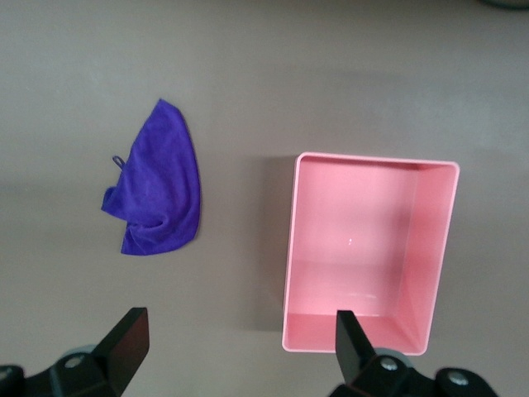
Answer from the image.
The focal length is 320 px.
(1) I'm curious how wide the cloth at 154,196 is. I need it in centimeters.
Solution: I'd estimate 15.5 centimeters.
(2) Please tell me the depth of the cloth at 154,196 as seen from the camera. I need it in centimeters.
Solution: Approximately 54.2 centimeters.
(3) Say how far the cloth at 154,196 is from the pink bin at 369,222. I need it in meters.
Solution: Straight line: 0.380 meters.
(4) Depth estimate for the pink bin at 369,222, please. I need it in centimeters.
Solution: Approximately 57.7 centimeters.
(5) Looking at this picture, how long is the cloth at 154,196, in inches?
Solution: Estimated 9.2 inches.
